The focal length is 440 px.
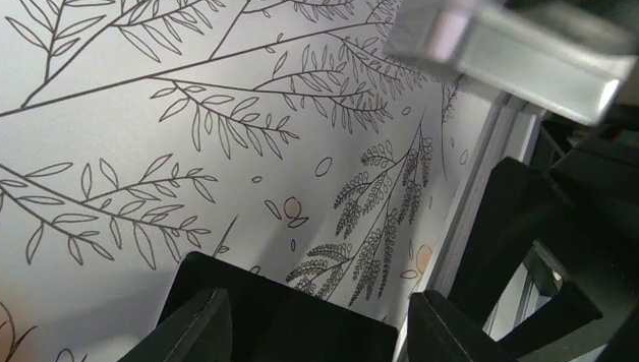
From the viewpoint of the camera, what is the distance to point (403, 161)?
0.508 feet

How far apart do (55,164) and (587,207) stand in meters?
0.13

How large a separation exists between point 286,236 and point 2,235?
6.3cm

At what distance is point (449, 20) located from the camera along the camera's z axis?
76 millimetres

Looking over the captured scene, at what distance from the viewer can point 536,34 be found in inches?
2.95

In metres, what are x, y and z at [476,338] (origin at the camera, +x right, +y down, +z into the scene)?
(0.024, 0.024, 0.070)

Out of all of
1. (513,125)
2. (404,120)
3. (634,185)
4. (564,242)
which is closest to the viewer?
(634,185)

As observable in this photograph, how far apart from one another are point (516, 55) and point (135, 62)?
0.07 m

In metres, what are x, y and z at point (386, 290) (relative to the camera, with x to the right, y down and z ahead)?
(0.022, 0.036, 0.147)

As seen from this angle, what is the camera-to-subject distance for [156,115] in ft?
0.30

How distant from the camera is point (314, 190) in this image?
0.408 feet

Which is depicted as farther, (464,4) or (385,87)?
(385,87)

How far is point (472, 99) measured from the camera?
0.631 ft

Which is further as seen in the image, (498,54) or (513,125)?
(513,125)

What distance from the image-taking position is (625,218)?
4.11 inches

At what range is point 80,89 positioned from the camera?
0.265ft

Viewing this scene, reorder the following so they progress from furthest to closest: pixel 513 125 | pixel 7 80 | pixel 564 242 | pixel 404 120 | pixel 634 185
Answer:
pixel 513 125 → pixel 404 120 → pixel 564 242 → pixel 634 185 → pixel 7 80

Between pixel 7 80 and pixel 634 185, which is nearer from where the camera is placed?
pixel 7 80

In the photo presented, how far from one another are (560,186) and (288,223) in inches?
3.15

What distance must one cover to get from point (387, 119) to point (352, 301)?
0.06m

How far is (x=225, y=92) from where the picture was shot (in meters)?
0.10

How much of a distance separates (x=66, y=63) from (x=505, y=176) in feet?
0.39

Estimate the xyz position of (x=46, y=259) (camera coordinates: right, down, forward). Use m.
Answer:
(-0.049, 0.014, 0.078)
